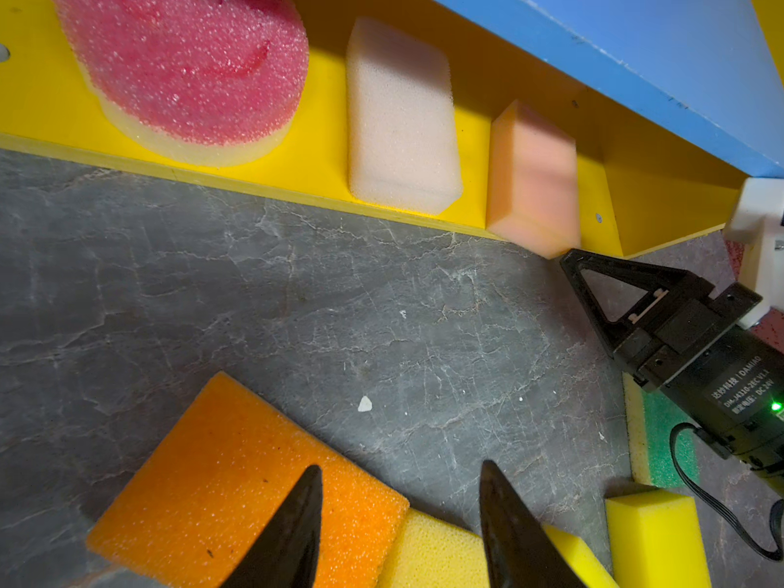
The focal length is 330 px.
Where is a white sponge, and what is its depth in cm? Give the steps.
Pixel: (403, 127)
Edge pixels: (402, 33), (406, 209)
Apparent size = sqrt((406 - 402)**2 + (209 - 33)**2) = 176 px
Real size ~ 11.4 cm
Distance = focal length * real size / apparent size = 330 * 11.4 / 176 = 21.4 cm
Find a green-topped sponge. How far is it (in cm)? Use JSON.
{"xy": [654, 415], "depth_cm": 29.4}
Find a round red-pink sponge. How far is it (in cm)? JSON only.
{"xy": [194, 68], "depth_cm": 14.4}
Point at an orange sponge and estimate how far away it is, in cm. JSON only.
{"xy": [190, 513], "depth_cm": 13.3}
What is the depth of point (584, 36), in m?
0.11
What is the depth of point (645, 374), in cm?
18.3
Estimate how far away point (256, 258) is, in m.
0.19
